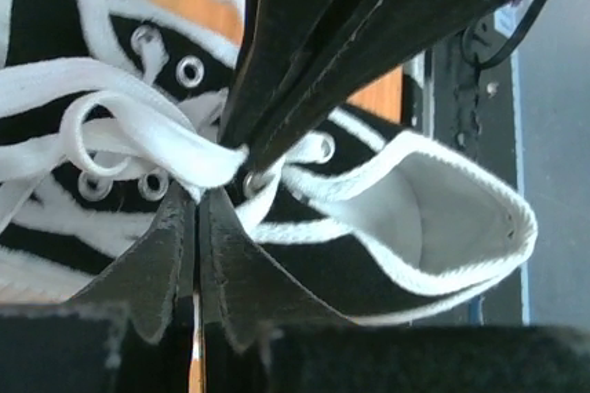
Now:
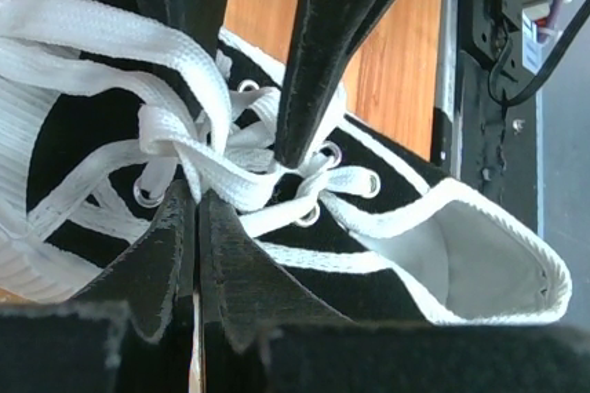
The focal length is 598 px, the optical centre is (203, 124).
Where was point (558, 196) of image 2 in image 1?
[539, 159]
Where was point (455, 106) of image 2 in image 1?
[425, 72]
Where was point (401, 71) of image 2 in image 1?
hidden
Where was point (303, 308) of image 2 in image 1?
on the gripper
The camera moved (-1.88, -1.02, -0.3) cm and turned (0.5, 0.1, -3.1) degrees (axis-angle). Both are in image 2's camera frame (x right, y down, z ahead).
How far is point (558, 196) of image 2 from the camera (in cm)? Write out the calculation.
Match in image 1: (539, 159)
Lens distortion: small
With the camera's turn undone = (539, 159) rotated by (-0.5, -0.1, 3.1) degrees = (535, 182)
Disparity in x = 535 - 558 = -23 px
Pixels from centre = 535 - 203 = 332 px
Depth = (focal length * move right - pixels from centre * move ahead) / disparity = (598 * (-1.88) - 332 * (-0.3)) / (-23) = (-1124.24 - (-99.6)) / (-23) = -1024.64 / (-23) = 44.5 cm
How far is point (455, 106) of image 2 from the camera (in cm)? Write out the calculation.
Match in image 1: (425, 72)
Lens distortion: small
With the camera's turn undone = (425, 72) rotated by (-0.5, -0.1, 3.1) degrees = (426, 89)
Disparity in x = 426 - 455 = -29 px
Pixels from centre = 426 - 203 = 223 px
Depth = (focal length * move right - pixels from centre * move ahead) / disparity = (598 * (-1.88) - 223 * (-0.3)) / (-29) = (-1124.24 - (-66.9)) / (-29) = -1057.34 / (-29) = 36.5 cm
